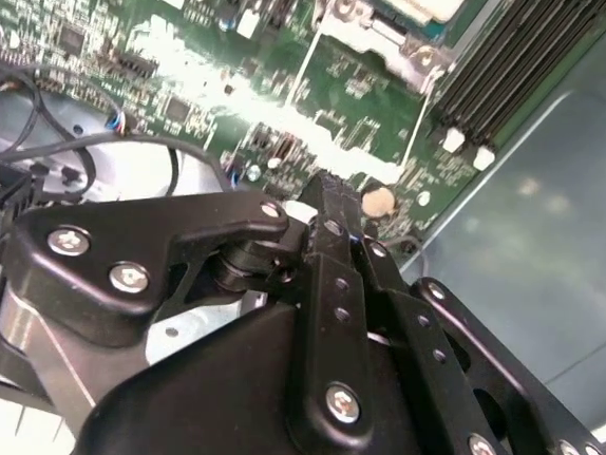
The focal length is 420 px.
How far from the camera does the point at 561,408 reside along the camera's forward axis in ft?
0.31

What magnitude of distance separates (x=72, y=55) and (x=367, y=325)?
0.20 meters

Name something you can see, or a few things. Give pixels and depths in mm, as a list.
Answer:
- cpu cover (363, 23): 189 mm

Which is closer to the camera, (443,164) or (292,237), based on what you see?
(292,237)

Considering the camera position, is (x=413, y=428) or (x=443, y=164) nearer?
(x=413, y=428)

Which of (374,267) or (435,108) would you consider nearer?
(374,267)

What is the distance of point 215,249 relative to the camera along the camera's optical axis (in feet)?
0.36

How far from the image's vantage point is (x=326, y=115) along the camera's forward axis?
222 mm

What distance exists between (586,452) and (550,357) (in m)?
0.08

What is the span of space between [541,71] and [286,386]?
0.21 m

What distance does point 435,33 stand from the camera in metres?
0.19

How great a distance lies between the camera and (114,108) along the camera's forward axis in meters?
0.20

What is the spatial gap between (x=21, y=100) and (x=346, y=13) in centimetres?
18.1

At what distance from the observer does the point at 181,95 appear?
21.6cm

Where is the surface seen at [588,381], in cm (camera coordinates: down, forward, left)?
(4.9, 13.3, -9.1)

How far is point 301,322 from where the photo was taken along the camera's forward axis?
0.264 ft

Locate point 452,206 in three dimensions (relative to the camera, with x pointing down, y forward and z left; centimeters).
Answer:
(-1.3, 25.0, -8.9)

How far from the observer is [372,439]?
0.219ft
